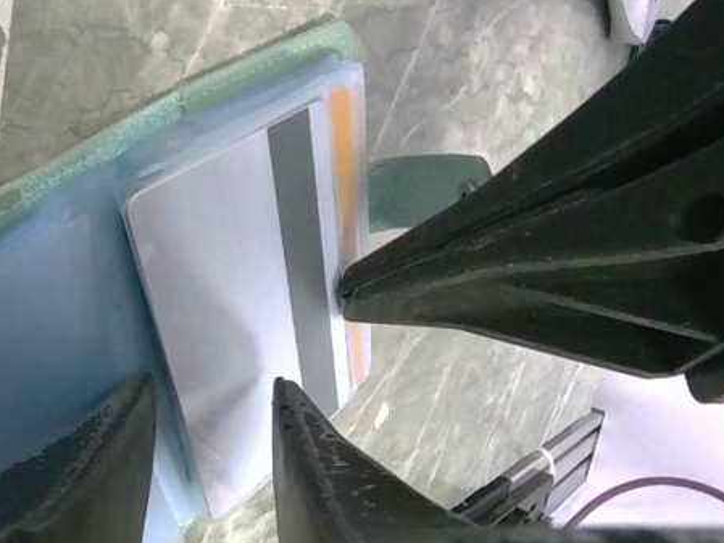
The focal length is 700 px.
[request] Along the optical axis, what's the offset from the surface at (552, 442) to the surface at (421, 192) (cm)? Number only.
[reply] -34.5
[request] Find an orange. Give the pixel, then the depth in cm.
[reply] orange not found
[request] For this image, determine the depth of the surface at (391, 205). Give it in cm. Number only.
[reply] 21.2
